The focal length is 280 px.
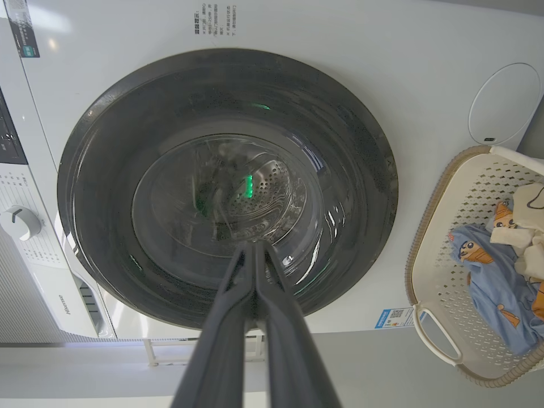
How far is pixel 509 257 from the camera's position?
392 millimetres

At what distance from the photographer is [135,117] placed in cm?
29.8

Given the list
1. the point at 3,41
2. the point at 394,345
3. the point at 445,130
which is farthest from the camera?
the point at 394,345

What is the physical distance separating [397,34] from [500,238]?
0.964ft

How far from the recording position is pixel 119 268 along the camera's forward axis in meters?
0.412

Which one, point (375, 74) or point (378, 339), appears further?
point (378, 339)

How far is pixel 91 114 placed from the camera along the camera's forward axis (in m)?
0.285

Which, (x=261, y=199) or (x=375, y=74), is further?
(x=261, y=199)

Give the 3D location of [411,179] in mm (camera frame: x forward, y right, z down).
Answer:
(430, 205, -36)

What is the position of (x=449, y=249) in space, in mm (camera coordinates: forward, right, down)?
(485, 294, 76)

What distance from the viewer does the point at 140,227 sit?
0.417 meters

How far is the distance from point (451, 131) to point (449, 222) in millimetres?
150

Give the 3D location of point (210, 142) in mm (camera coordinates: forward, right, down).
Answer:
(388, -87, -87)

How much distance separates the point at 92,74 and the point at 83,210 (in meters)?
0.174

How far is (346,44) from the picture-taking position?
31.8 centimetres

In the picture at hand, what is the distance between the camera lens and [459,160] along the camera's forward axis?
1.299 feet

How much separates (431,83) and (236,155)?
0.892ft

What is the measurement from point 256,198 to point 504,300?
359 millimetres

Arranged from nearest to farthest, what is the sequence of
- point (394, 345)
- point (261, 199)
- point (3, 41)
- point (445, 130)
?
point (3, 41) → point (445, 130) → point (261, 199) → point (394, 345)

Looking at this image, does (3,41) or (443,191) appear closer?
(3,41)

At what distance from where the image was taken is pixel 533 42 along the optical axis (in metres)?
0.353

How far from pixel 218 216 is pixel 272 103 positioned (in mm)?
232

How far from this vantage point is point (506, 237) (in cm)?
38.2
